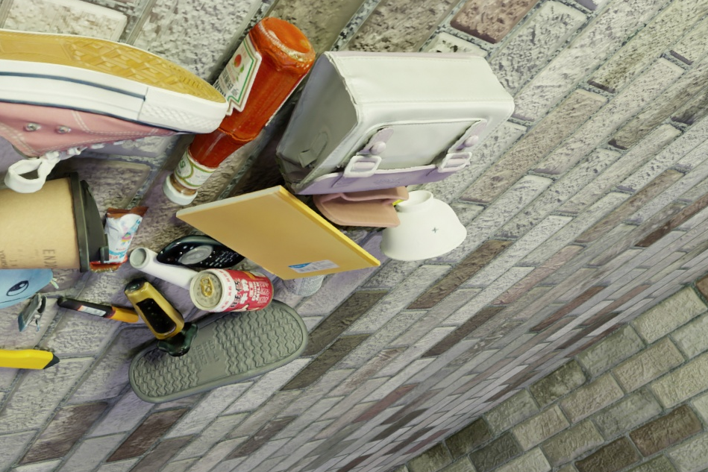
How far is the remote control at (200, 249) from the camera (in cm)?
82.1
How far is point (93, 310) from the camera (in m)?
0.848
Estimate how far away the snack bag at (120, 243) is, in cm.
73.0
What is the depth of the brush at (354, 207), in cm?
81.8
